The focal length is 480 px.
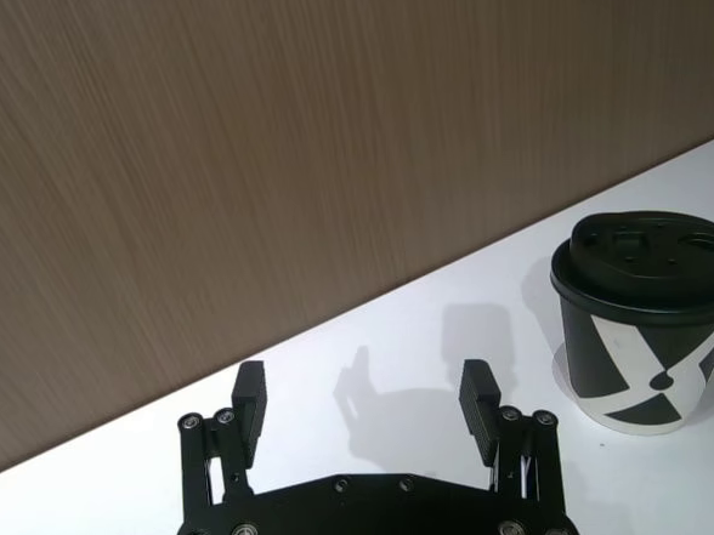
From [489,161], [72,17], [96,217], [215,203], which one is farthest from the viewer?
[489,161]

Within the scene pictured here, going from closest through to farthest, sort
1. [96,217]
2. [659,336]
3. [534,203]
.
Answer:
[659,336], [96,217], [534,203]

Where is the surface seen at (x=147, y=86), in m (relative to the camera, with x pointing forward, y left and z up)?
(0.292, 0.129, 0.112)

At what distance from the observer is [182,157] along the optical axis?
0.317 metres

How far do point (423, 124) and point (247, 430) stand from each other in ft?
1.031

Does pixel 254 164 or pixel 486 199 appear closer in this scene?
pixel 254 164

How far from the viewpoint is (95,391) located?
0.344m

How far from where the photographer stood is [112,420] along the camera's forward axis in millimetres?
359

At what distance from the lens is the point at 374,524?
10.3cm

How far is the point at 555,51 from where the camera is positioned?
17.20 inches

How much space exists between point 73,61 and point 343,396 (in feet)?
0.869

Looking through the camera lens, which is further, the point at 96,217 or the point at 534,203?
the point at 534,203

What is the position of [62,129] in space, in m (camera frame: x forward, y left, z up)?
(0.278, 0.174, 0.082)

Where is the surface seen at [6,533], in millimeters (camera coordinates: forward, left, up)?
(277, 211, -160)

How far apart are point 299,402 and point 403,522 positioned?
0.239m

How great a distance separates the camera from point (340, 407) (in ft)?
1.057

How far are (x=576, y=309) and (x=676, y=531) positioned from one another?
0.108 metres

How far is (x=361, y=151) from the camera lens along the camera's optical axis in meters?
0.380

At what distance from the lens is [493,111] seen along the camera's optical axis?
428 millimetres

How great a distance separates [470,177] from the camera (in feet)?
1.456

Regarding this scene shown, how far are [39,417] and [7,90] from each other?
22.1 cm

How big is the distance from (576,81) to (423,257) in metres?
0.225

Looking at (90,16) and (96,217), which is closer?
(90,16)
